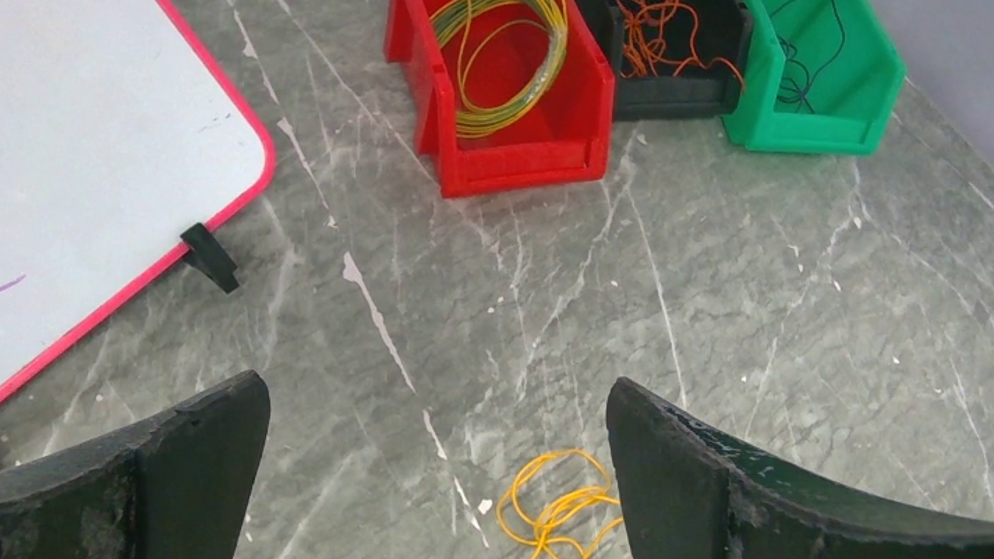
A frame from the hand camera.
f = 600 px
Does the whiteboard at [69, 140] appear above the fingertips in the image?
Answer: yes
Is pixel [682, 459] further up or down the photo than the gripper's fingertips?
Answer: down
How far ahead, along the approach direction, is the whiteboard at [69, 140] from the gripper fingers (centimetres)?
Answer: 16.1
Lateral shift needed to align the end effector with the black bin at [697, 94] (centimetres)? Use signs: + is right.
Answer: 18.8
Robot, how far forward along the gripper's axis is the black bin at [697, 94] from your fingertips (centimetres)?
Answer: 34.9
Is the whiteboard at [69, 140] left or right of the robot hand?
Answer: left
